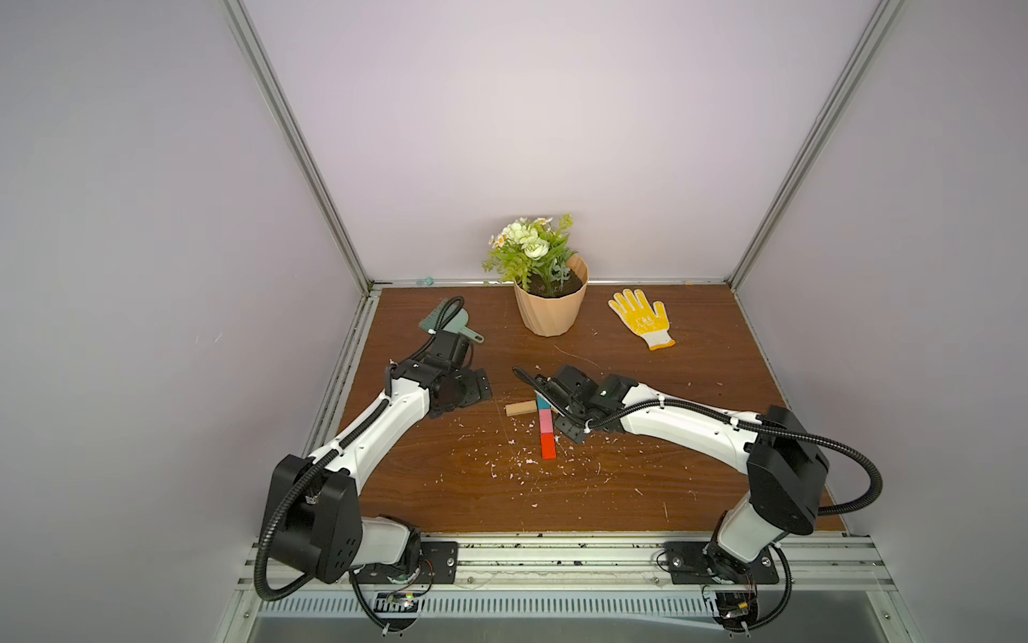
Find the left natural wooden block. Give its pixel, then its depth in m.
(511, 409), 0.945 m
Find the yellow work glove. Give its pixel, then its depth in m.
(652, 324), 1.122 m
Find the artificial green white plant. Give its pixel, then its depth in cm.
(540, 259), 87.5 cm
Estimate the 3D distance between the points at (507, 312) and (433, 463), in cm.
47.6
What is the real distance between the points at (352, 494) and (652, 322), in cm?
91.5
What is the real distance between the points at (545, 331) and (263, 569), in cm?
80.1
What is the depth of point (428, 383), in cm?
59.1
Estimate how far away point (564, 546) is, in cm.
78.3
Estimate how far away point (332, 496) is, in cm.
41.3
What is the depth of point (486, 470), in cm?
86.7
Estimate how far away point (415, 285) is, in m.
1.27
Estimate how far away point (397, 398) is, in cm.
55.5
